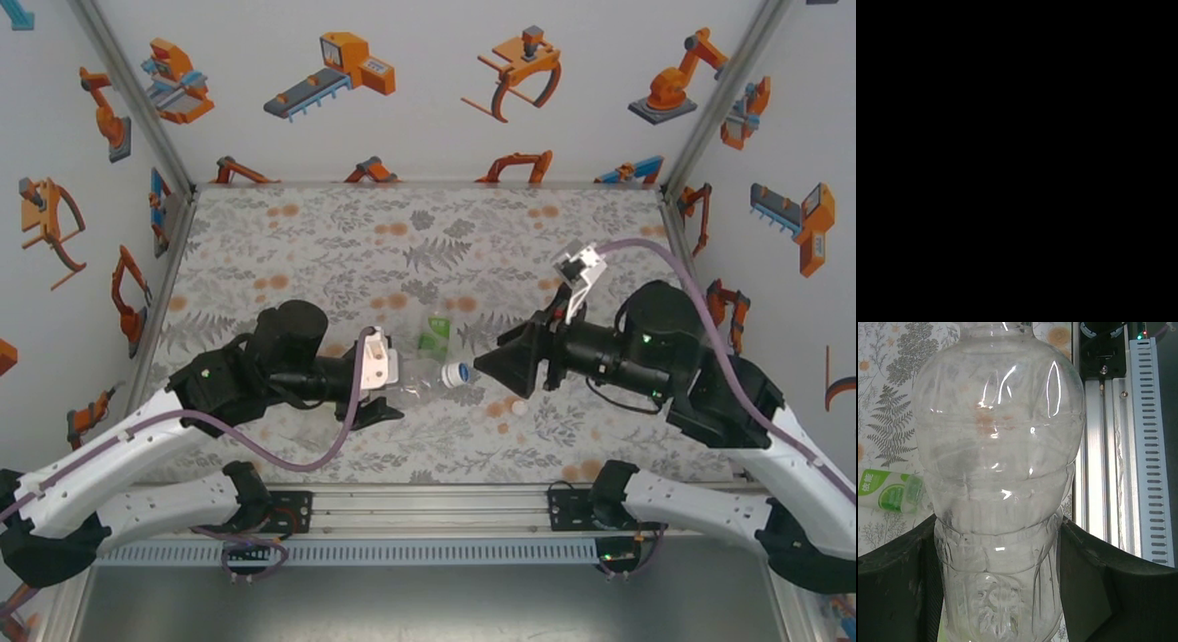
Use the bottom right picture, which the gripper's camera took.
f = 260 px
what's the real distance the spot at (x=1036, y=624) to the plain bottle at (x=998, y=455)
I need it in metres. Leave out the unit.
0.070
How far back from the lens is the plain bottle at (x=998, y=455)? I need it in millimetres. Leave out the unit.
71
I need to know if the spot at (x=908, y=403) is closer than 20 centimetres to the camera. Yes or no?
No.
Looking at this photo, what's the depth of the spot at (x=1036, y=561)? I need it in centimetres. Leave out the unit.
9.0
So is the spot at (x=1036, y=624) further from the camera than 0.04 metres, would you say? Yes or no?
Yes.
